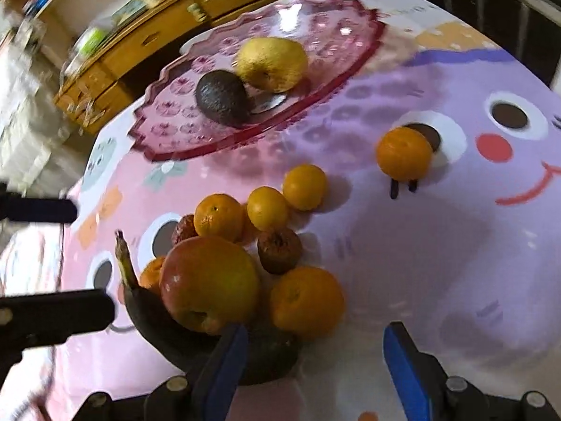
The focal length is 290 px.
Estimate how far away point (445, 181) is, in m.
0.198
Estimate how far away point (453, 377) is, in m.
0.077
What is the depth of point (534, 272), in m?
0.156
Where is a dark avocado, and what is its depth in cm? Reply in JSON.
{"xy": [224, 100], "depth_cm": 24.6}
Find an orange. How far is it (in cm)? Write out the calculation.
Location: (308, 305)
Edges: (273, 285), (340, 318)
Size in pixels = √((340 − 273)² + (318 − 285)²) = 75 px
Actual size ≈ 4.5 cm
Distance = focal length × actual size ÷ size in pixels = 290 × 4.5 ÷ 75 = 17.4 cm
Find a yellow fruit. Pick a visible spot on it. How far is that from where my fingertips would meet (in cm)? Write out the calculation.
Where the fingertips would meet: pixel (318, 331), depth ≈ 12.9 cm
Yellow fruit: pixel (305, 183), depth ≈ 19.9 cm
Forward = object depth − fingertip depth = 19.9 − 12.9 = 7.0 cm
Right of the fingertips ≈ -0.8 cm
Down from the fingertips ≈ -8.5 cm
Straight-line distance = √(forward² + right² + down²) = √(7.0² + (-0.8)² + (-8.5)²) = 11.0 cm
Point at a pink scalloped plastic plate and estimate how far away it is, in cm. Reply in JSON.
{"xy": [339, 34], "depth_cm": 25.0}
